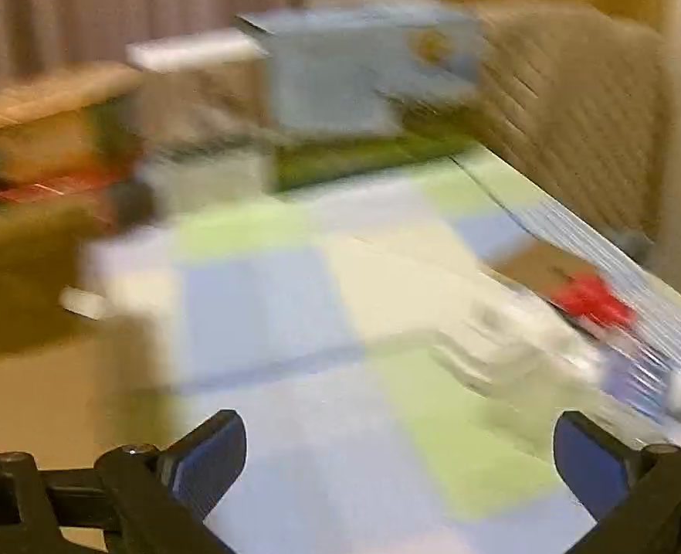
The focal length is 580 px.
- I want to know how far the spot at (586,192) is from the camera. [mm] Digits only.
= 936
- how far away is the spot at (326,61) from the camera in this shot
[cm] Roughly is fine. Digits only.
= 61
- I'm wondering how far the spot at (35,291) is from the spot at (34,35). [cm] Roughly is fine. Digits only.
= 119
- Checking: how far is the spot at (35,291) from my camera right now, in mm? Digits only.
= 434
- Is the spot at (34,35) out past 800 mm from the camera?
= yes
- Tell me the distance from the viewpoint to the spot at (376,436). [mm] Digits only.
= 382
